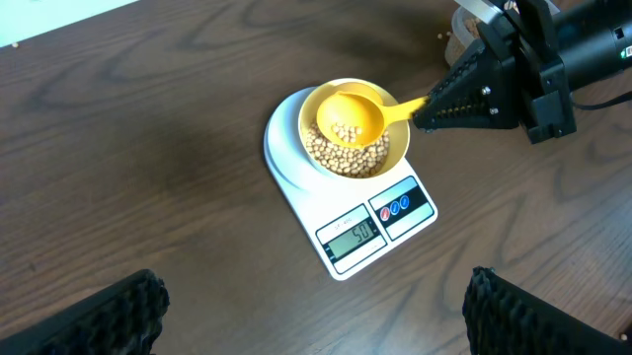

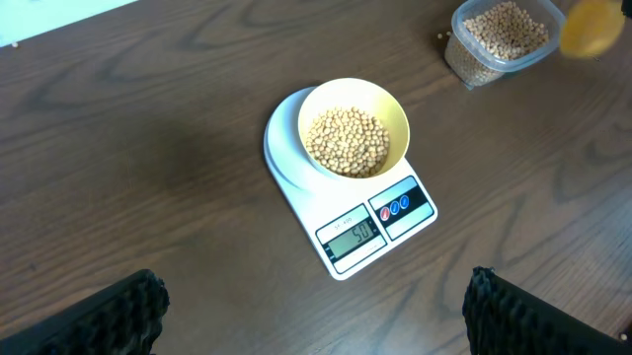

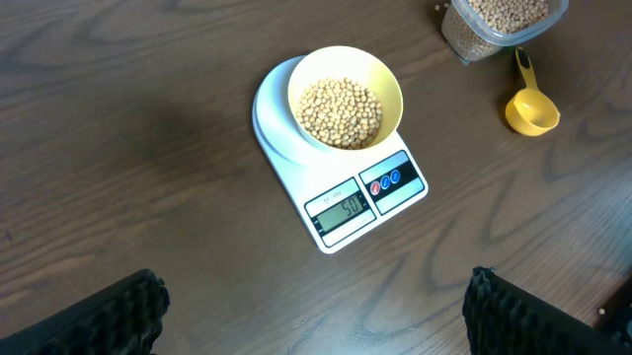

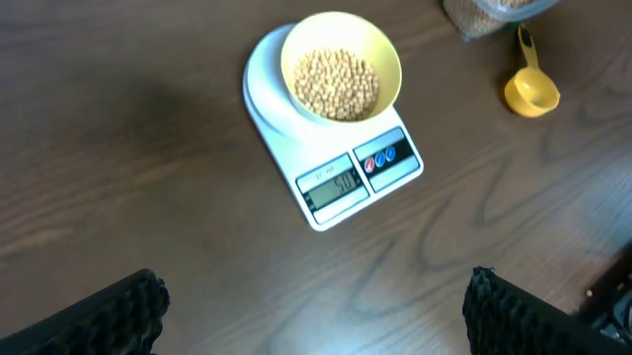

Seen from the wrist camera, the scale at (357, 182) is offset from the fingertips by 42 mm right.
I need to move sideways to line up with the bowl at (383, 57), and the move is 68 mm right.
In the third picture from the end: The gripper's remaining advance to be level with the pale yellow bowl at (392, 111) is 288 mm.
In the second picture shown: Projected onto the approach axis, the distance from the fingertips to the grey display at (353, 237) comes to 227 mm.
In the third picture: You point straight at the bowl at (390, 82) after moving 77 mm right and 12 mm up.
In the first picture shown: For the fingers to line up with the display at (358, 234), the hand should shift 45 mm right.
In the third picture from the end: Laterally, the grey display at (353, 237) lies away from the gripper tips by 39 mm right.
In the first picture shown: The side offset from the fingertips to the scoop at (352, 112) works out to 32 mm right.
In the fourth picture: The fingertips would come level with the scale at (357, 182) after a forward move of 245 mm.
